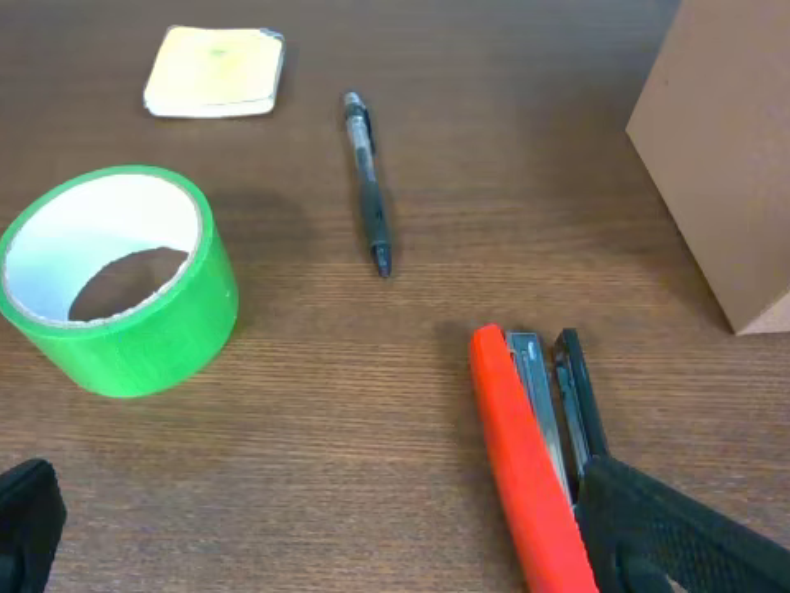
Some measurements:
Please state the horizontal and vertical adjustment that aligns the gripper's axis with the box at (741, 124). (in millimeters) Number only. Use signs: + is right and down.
+165, -42

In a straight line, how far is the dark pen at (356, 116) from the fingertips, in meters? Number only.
0.259

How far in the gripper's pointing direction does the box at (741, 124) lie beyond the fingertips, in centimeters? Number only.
14.8

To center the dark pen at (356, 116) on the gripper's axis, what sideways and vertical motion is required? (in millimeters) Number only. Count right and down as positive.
+17, -30

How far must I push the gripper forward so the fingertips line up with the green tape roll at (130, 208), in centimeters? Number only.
16.7

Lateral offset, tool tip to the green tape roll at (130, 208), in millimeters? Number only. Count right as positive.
-90

